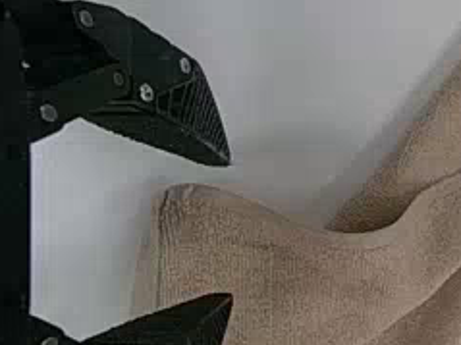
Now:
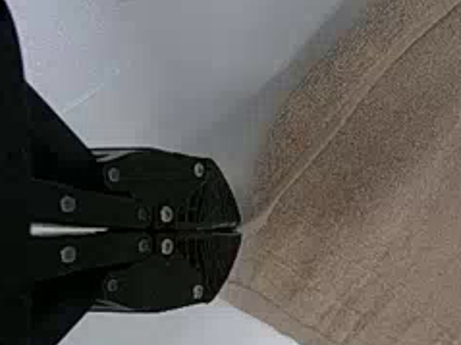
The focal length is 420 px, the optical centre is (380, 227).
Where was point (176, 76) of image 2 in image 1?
out of view
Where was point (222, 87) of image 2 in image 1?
out of view
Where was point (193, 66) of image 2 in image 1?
out of view
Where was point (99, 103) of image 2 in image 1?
out of view
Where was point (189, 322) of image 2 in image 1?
out of view
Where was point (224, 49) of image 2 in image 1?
out of view
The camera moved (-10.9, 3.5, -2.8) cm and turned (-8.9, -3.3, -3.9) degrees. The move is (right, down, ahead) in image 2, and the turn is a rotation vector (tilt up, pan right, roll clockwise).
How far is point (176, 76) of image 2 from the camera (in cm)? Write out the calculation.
Same point in image 1: out of view, so can't triangulate
Depth ≈ 22.7 cm
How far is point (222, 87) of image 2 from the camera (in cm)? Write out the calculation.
Same point in image 1: out of view, so can't triangulate
Depth ≈ 23.5 cm
